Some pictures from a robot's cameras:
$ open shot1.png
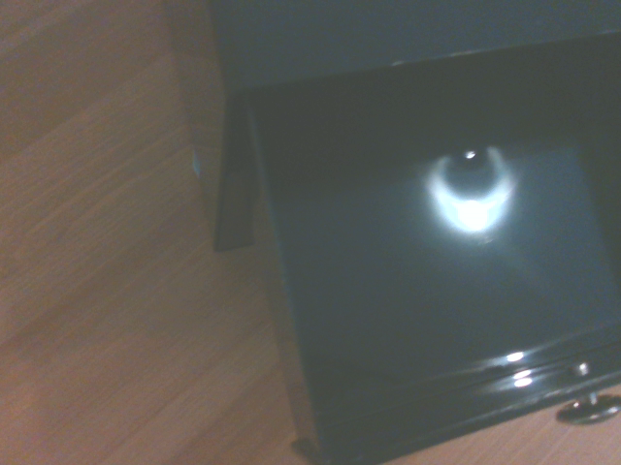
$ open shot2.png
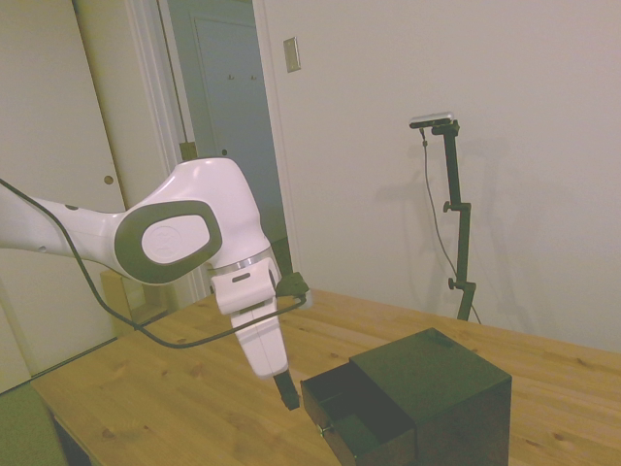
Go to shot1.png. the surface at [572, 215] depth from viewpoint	303 mm
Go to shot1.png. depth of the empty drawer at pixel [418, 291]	285 mm
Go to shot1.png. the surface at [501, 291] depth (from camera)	291 mm
